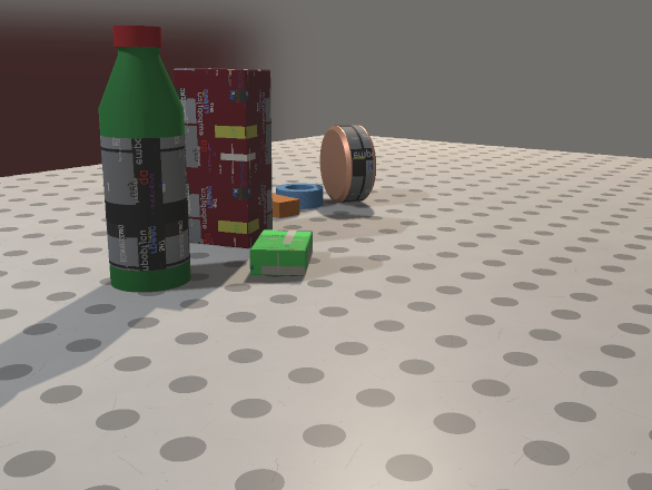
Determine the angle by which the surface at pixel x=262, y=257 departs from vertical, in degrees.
0

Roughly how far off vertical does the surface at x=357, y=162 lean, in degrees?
11

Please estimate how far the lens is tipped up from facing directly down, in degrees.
75

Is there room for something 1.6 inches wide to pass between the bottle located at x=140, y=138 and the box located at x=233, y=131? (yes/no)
Yes.

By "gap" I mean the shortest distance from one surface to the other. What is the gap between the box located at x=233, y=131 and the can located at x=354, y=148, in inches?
5.3

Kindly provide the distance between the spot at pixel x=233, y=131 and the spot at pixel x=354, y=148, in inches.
7.7

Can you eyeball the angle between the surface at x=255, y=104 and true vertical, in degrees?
0

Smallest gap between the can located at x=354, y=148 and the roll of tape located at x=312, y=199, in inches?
0.4

